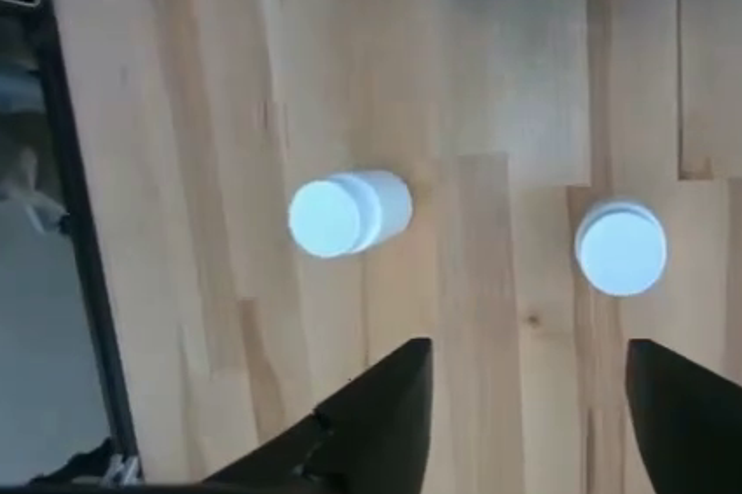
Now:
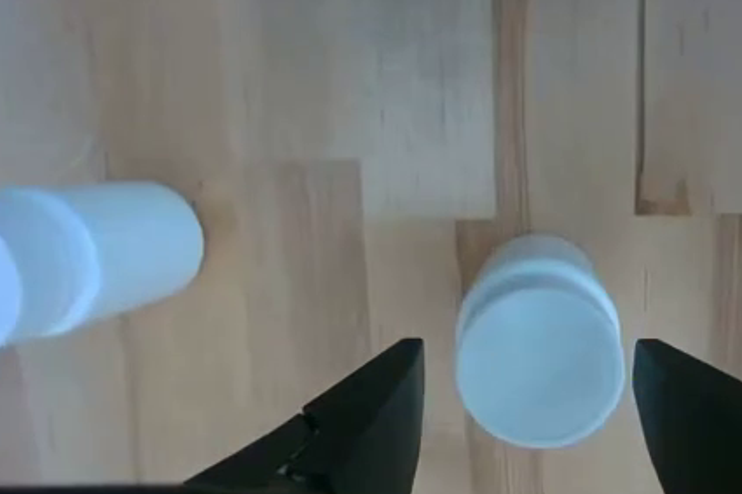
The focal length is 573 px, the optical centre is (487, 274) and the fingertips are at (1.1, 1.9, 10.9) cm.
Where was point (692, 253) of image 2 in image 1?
[715, 204]
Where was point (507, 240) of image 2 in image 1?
[599, 197]
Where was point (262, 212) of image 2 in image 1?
[449, 186]
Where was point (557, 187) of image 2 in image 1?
[629, 164]
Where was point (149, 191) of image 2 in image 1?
[383, 175]
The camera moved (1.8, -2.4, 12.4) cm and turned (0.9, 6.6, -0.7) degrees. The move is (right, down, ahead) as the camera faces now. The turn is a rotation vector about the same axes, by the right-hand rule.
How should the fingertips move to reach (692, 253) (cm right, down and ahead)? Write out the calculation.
Same point in image 1: (715, 204)
Lens distortion: small
With the camera's turn undone = (715, 204) rotated by (-0.9, -6.6, 0.7) degrees = (642, 218)
Shift in x = 642 - 692 = -50 px
Pixels from centre = 642 - 487 = 155 px
Depth = (focal length * move right - pixels from centre * move ahead) / shift = (573 * 1.8 - 155 * 12.4) / (-50) = (1031.4 - 1922) / (-50) = -890.6 / (-50) = 17.8 cm
Right of the camera = (x - centre x) * depth / focal length = (692 - 487) * 17.8 / 573 = 6.4 cm
Down from the camera = (y - centre y) * depth / focal length = (253 - 274) * 17.8 / 573 = -0.7 cm
From the fingertips = (right, down, depth) - fingertips = (6.4, -0.7, 17.8) - (1.1, 1.9, 10.9) = (5.3, -2.6, 6.9) cm
Is that point where the fingertips would close? no
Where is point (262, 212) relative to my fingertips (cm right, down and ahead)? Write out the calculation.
Same point in image 1: (449, 186)
Lens distortion: small
With the camera's turn undone = (449, 186) rotated by (-0.9, -6.6, 0.7) degrees = (383, 193)
Shift in x = 383 - 262 = 121 px
Pixels from centre = 383 - 487 = -104 px
Depth = (focal length * move right - pixels from centre * move ahead) / shift = (573 * 1.8 - (-104) * 12.4) / 121 = (1031.4 - (-1289.6)) / 121 = 2321 / 121 = 19.2 cm
Right of the camera = (x - centre x) * depth / focal length = (262 - 487) * 19.2 / 573 = -7.5 cm
Down from the camera = (y - centre y) * depth / focal length = (212 - 274) * 19.2 / 573 = -2.1 cm
From the fingertips = (right, down, depth) - fingertips = (-7.5, -2.1, 19.2) - (1.1, 1.9, 10.9) = (-8.6, -4.0, 8.3) cm
Is that point where the fingertips would close? no
